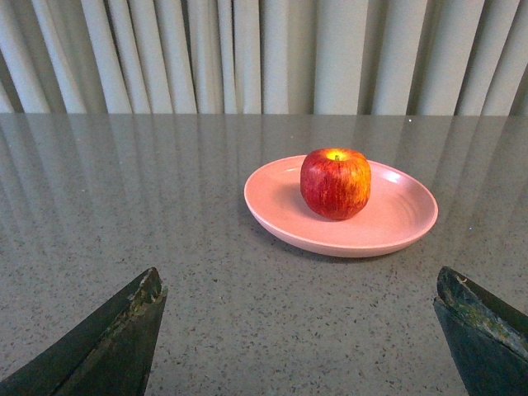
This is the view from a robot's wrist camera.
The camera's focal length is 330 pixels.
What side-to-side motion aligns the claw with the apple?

Right by 5.5 centimeters

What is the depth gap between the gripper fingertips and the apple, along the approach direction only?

18.8 centimeters

